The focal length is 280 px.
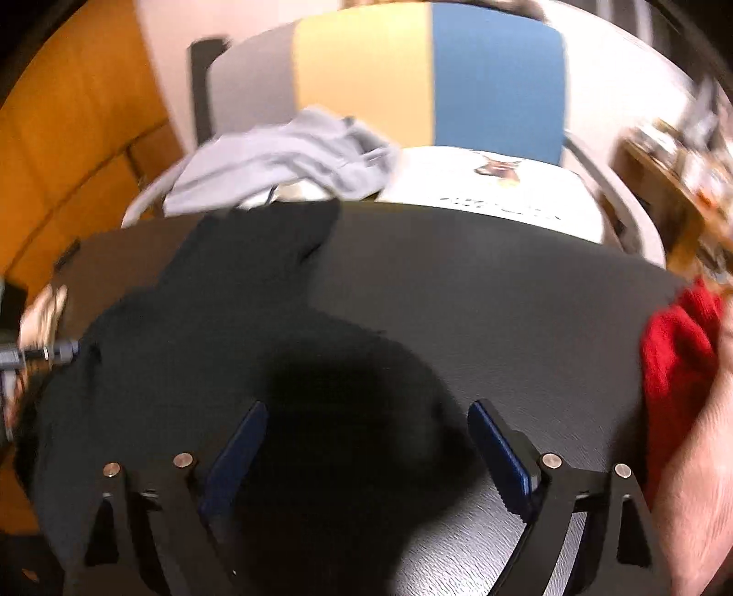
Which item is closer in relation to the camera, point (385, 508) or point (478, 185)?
point (385, 508)

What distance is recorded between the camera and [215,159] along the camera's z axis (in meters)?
0.609

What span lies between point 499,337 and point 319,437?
14.2 centimetres

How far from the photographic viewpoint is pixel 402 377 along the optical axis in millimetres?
177

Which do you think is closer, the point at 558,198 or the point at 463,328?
the point at 463,328

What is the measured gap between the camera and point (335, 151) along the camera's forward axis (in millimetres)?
581

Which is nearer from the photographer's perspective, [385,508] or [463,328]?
[385,508]

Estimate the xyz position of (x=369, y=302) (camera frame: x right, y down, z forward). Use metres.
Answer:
(0.003, -0.015, 0.221)

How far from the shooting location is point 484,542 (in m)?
0.110

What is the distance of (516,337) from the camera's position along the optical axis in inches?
7.49

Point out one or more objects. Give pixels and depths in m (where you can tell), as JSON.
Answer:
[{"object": "red garment", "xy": [674, 344]}, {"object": "white printed shirt", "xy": [495, 188], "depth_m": 0.443}, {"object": "grey hoodie", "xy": [284, 161], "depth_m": 0.552}]

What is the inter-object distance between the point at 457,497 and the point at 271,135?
0.805 m

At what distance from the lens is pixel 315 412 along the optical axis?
0.541ft

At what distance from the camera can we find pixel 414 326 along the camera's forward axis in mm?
205

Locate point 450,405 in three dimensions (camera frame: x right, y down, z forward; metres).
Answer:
(0.052, 0.052, 0.165)

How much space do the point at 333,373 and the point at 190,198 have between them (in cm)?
68.7

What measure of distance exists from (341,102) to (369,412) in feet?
2.641

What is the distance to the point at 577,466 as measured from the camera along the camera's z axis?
12.8 centimetres
